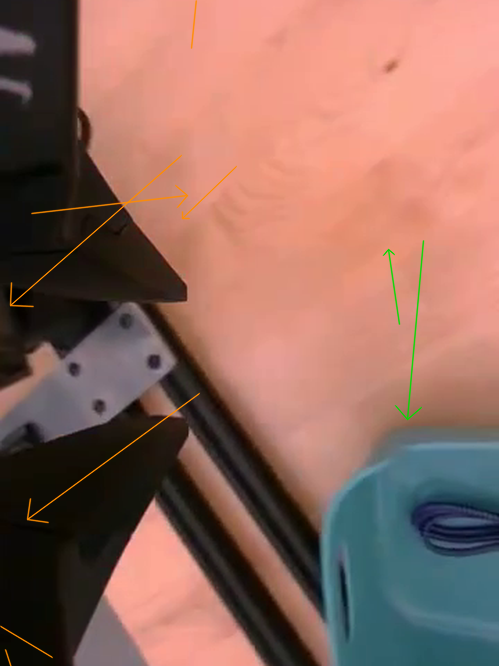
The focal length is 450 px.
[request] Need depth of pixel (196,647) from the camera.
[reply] About 32.3 cm.
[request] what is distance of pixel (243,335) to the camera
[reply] About 27.3 cm.
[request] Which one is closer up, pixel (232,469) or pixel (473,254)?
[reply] Pixel (473,254).
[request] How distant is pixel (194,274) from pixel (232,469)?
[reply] About 12.1 cm.
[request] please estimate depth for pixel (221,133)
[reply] About 25.6 cm.
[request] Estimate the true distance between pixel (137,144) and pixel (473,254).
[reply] About 20.6 cm.
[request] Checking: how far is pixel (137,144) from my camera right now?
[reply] About 27.6 cm.
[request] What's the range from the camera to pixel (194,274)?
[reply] About 27.8 cm.
